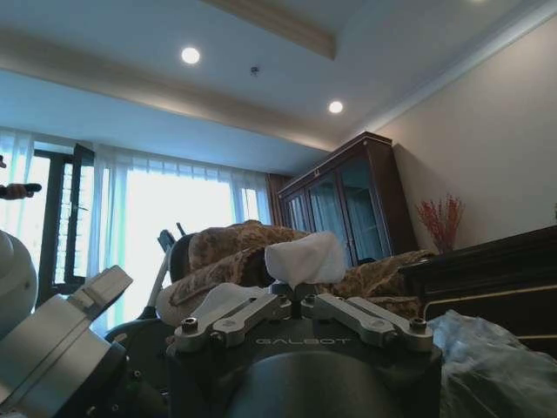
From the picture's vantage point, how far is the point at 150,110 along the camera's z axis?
9.982 ft

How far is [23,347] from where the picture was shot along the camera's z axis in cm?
21.8

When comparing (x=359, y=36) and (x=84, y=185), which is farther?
(x=84, y=185)

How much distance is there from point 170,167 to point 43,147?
4.123 ft

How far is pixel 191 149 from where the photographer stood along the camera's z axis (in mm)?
3825

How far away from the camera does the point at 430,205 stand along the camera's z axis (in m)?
2.992

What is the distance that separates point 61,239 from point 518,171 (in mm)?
4045

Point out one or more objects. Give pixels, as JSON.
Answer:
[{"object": "white paper", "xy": [305, 259]}]

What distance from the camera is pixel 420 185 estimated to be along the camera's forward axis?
3317 mm

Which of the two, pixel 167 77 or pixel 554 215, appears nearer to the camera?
pixel 554 215

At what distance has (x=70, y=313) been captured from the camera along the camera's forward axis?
0.817ft

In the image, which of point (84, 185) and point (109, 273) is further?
point (84, 185)

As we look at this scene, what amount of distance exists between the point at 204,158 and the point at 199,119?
851 millimetres

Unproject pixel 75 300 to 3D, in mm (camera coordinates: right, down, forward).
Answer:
(-156, 71, 266)

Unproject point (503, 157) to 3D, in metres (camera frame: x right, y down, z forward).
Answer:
(1.855, -0.434, 2.733)

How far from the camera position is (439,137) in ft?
10.513

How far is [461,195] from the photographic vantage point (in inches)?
117.28

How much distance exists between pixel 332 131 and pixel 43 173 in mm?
3176
